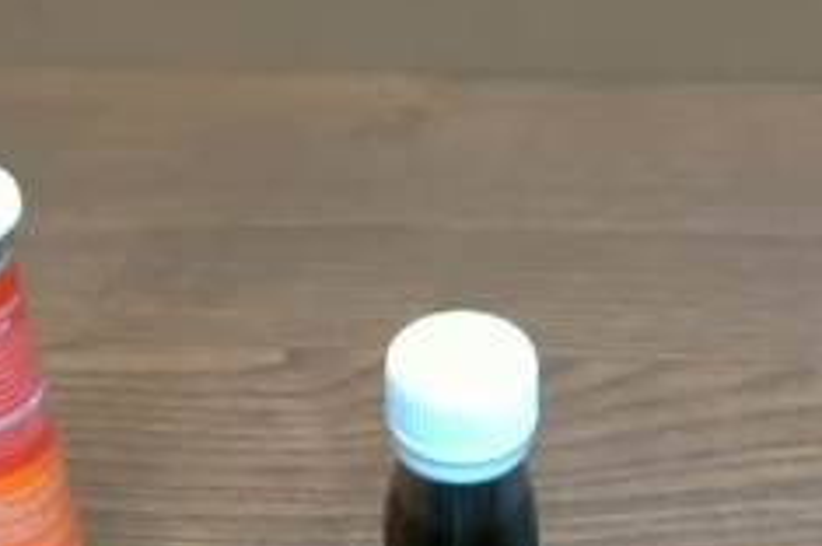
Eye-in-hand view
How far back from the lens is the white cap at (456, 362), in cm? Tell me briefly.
The estimated depth of the white cap at (456, 362) from the camera is 21.4 centimetres.
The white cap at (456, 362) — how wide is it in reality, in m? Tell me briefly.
A grasp on the white cap at (456, 362) requires a jaw opening of about 0.028 metres.
